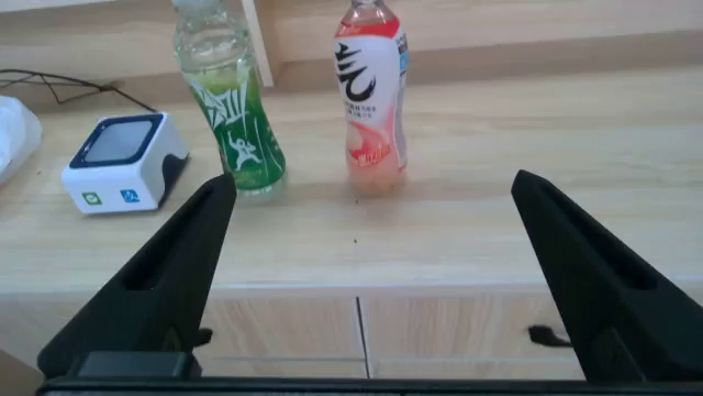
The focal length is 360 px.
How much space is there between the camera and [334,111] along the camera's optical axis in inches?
21.13

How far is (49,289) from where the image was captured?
0.358m

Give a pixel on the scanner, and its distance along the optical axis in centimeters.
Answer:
(119,163), 39.1 centimeters

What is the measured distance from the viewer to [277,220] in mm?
391

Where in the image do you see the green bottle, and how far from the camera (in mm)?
(229, 110), 328 mm

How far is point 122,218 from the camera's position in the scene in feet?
1.368

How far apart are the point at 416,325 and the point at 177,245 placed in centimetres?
30.9

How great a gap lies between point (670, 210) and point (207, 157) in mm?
533

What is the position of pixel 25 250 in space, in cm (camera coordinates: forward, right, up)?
(39.9, -36.2, -5.8)

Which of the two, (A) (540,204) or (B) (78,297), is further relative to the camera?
(B) (78,297)

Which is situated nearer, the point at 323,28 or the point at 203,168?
the point at 203,168

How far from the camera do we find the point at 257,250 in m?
0.364

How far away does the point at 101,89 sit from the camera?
2.280ft

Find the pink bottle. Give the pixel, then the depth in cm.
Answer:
[371, 105], 31.5 cm

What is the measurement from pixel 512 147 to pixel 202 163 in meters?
0.397

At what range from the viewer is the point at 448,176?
16.08 inches

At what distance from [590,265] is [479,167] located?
346 millimetres

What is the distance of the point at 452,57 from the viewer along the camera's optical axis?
24.25 inches

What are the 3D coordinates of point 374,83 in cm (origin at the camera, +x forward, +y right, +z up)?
(30.1, 2.0, 9.6)

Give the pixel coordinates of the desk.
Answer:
(527, 238)
